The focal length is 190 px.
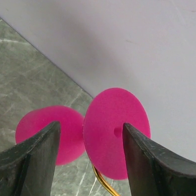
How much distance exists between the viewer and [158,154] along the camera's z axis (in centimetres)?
8.8

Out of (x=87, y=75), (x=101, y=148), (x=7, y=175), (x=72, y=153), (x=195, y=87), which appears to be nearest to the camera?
(x=7, y=175)

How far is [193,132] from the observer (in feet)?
1.371

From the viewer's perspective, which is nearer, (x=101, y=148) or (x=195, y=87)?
(x=101, y=148)

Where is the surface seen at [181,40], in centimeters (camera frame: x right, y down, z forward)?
(10.2, -7.1, 24.1)

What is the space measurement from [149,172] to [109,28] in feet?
0.783

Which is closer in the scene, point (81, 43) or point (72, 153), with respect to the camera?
point (72, 153)

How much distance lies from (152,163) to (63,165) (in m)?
0.387

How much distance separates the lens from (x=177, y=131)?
44.9 centimetres

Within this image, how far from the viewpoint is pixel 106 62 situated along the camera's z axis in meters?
0.354

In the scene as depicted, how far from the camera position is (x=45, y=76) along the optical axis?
1.393 ft

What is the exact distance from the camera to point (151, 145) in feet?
0.331

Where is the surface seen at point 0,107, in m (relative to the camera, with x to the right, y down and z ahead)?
(-0.186, 0.018, 0.363)

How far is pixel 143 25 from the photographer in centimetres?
24.9

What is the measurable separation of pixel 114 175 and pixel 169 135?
1.264 ft

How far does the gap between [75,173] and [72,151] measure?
272 mm

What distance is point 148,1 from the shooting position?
0.219 meters

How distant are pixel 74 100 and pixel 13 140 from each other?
0.530 ft

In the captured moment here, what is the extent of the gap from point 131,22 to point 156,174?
0.218 m

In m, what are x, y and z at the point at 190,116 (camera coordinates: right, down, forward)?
(0.177, 0.036, 0.371)

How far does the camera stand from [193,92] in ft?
1.021

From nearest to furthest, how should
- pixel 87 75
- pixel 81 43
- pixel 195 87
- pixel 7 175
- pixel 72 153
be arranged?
pixel 7 175 < pixel 72 153 < pixel 195 87 < pixel 81 43 < pixel 87 75
